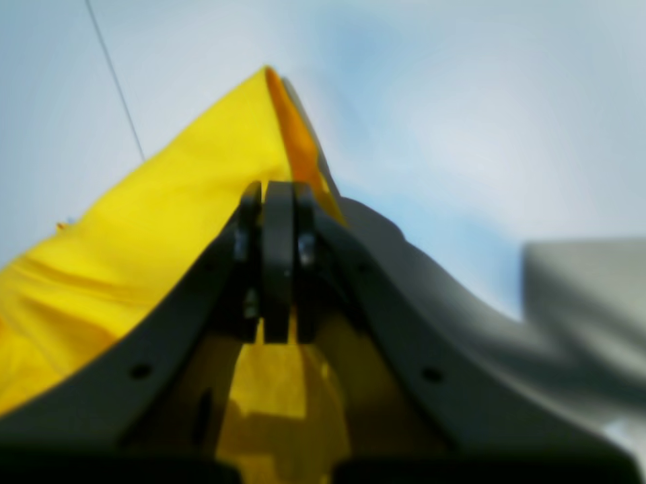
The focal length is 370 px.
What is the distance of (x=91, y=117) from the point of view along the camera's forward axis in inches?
7.27

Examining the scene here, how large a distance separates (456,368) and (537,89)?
82mm

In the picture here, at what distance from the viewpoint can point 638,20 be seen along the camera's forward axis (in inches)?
3.70

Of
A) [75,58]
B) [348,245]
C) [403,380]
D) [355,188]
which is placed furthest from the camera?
[75,58]

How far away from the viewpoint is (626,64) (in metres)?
0.095

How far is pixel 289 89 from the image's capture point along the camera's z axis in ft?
0.440

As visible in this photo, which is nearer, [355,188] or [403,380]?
[403,380]

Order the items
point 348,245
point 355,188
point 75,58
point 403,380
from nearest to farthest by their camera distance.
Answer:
point 403,380 < point 348,245 < point 355,188 < point 75,58

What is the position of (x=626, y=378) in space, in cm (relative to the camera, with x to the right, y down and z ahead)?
(7.3, 3.3, 9.7)

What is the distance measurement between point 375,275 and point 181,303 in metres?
0.041

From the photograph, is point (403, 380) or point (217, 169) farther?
point (217, 169)

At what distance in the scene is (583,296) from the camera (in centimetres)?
10.0

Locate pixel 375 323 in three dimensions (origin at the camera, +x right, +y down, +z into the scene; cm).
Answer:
(0.9, 1.5, 6.8)

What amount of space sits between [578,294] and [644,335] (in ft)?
0.052

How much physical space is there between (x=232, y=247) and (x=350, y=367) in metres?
0.038

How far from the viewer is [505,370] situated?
0.352 ft

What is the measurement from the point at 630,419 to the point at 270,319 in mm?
91

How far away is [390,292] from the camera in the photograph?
0.251 feet

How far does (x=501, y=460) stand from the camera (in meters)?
0.041

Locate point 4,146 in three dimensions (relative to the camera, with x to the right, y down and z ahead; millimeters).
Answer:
(-215, -65, 226)

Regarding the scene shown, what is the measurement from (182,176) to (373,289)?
0.111m

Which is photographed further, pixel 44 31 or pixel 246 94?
pixel 44 31

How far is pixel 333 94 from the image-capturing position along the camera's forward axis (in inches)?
5.00
